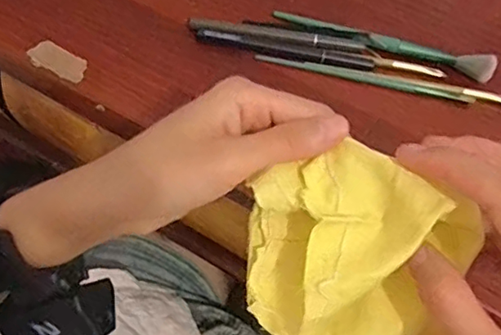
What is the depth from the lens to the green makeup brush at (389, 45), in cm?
40.1
